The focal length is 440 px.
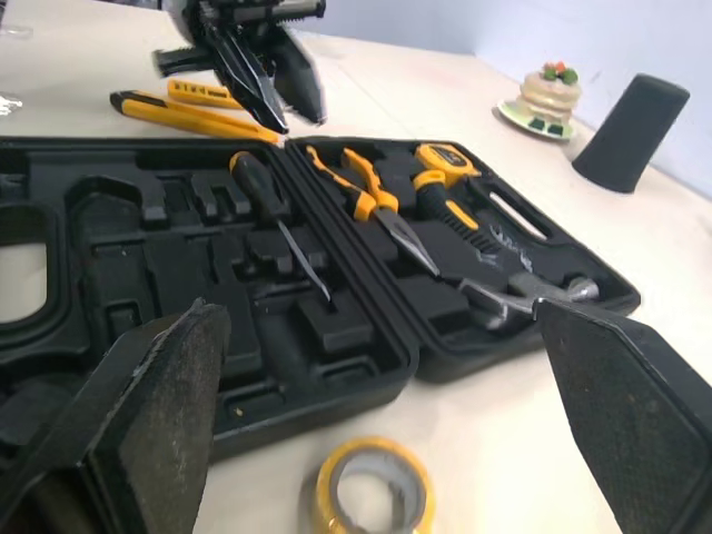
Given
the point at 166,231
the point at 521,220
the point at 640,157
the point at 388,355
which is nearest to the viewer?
the point at 388,355

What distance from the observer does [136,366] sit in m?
0.07

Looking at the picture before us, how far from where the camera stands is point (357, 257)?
0.26 m

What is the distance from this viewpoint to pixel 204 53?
0.26 meters

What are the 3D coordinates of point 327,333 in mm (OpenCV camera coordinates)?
(-12, 32, 215)

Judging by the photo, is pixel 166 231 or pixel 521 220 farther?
pixel 521 220

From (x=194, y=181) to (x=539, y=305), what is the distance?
9.69 inches

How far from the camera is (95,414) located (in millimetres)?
56

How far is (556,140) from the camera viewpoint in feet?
2.04

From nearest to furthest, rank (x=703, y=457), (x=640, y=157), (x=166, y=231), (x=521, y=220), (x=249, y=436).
(x=703, y=457)
(x=249, y=436)
(x=166, y=231)
(x=521, y=220)
(x=640, y=157)

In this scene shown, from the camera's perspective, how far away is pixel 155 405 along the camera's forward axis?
62 millimetres

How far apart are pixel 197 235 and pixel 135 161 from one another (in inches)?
3.03

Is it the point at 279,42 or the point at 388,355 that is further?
the point at 279,42

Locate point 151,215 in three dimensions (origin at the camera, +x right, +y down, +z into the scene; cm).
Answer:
(-11.7, -3.0, 25.4)

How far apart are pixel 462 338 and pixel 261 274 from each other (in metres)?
0.12

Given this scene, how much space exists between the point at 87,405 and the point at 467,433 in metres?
0.19

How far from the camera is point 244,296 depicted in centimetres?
21.9

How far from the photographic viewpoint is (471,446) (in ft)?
0.67

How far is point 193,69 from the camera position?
266mm

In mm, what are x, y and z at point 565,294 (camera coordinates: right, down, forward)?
(138, 18, 280)

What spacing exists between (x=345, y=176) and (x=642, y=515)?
29.7 cm

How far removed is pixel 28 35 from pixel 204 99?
21.3cm

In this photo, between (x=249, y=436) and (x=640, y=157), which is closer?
(x=249, y=436)
